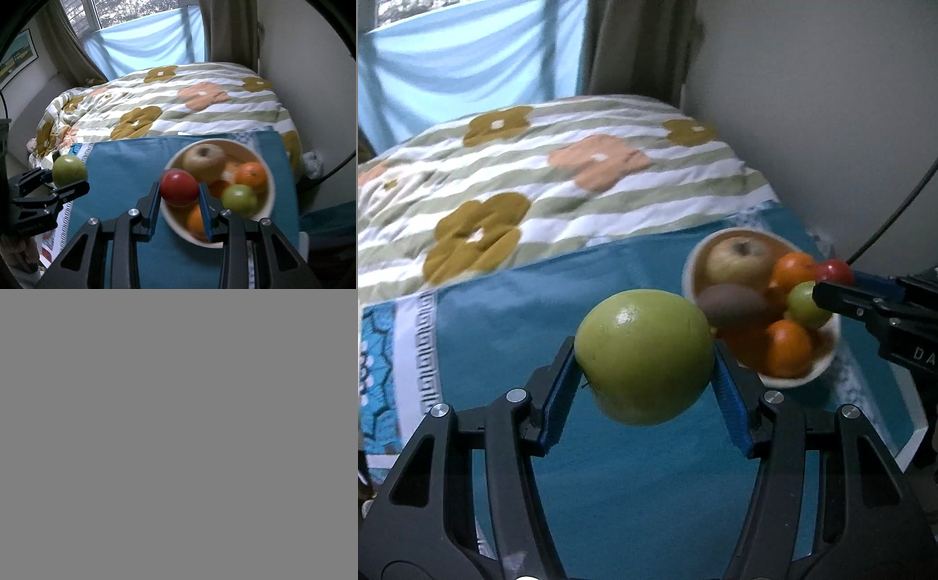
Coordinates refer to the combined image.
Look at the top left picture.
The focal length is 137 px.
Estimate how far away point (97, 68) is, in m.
1.172
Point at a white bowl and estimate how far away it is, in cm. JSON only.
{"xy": [270, 195], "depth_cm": 18.3}
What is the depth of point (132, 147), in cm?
33.6
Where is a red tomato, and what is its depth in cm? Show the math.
Location: (179, 189)
Edges: (160, 188), (199, 188)
Span in pixels = 199 - 160 = 39 px
Actual span ≈ 3.2 cm
Depth = focal length * actual span / span in pixels = 137 * 3.2 / 39 = 11.2 cm
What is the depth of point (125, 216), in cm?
6.8
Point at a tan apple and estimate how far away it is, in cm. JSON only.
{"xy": [203, 160], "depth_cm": 20.8}
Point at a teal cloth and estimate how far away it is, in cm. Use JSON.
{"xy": [124, 169], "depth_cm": 30.2}
